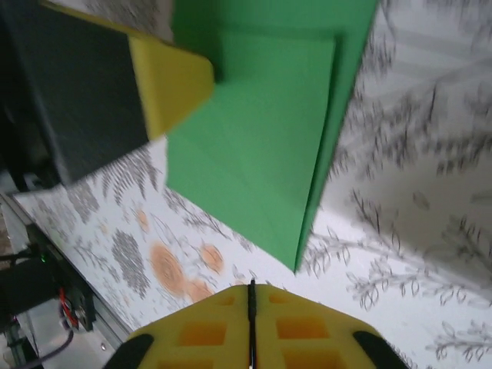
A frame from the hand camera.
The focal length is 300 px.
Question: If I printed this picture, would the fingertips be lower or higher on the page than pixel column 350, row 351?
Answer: higher

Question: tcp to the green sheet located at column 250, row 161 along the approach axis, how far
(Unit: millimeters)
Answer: about 60 millimeters

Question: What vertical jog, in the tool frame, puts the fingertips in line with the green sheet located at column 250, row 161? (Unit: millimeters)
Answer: up 23 millimeters

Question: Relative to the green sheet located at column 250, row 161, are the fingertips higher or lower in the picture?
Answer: lower

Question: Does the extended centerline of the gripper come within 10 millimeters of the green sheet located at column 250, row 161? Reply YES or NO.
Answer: NO

